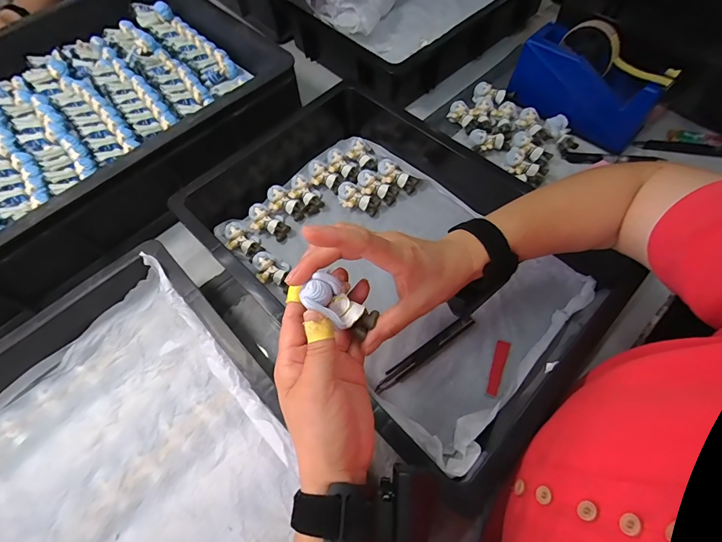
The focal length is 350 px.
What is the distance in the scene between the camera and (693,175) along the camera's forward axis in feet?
0.93

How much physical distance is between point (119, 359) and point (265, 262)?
191 mm

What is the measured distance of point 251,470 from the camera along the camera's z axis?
13.09 inches

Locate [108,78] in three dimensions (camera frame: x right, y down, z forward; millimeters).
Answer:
(-393, -298, 552)

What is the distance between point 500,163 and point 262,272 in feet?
1.22

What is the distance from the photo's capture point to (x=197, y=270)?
48.8 cm

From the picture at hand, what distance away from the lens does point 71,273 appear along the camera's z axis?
1.502 feet

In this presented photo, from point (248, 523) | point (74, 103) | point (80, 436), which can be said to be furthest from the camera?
point (74, 103)

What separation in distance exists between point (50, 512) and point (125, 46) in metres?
0.64

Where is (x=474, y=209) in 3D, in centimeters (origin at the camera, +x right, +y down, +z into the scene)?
(14.9, -8.1, 46.7)

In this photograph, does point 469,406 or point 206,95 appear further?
point 206,95

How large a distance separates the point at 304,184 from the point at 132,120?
0.26m

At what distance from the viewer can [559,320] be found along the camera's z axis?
39.6 centimetres

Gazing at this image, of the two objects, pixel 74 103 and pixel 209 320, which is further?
pixel 74 103

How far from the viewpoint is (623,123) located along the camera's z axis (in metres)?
0.47

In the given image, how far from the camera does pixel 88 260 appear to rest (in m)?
0.46

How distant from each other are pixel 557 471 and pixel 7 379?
513mm

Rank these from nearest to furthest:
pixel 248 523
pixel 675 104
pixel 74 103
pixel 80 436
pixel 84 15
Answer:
pixel 248 523, pixel 80 436, pixel 675 104, pixel 74 103, pixel 84 15

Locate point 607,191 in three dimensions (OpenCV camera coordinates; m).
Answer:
(0.212, -0.068, 0.304)

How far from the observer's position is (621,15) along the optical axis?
45.9cm

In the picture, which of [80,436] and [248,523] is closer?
[248,523]

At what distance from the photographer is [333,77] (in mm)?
652

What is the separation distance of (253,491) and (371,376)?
159 mm
